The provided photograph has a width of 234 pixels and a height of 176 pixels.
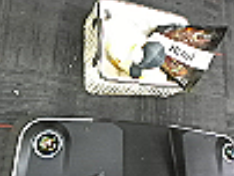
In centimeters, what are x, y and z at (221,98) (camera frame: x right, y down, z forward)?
(55.4, 5.5, 106.9)

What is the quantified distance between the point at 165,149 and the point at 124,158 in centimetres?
13.8

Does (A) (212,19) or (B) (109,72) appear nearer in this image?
(B) (109,72)

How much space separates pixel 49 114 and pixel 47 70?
6.04 inches

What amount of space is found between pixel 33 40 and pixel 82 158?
48.0 centimetres

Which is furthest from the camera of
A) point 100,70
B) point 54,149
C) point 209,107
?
point 209,107

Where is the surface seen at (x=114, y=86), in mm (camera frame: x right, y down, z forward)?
(-7, -4, 710)

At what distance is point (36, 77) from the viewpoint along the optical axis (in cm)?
72.1

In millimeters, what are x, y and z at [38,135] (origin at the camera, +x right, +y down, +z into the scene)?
(-160, 97, 430)

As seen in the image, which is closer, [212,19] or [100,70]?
[100,70]

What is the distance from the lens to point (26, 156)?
1.360 ft

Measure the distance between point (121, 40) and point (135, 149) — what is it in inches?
14.57

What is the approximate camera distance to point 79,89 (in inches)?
30.49

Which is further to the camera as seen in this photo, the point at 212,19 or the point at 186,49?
the point at 212,19

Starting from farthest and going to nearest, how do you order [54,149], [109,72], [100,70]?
[109,72]
[100,70]
[54,149]

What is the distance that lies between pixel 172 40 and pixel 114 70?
0.825 ft

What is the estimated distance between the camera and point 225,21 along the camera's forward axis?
1.213 metres

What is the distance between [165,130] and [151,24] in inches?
17.59

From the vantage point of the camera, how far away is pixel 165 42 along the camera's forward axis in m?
0.799

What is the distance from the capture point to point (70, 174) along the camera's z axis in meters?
0.436

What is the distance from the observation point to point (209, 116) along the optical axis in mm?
1010

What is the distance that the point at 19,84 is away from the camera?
69.6 cm

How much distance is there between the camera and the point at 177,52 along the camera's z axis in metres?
0.766
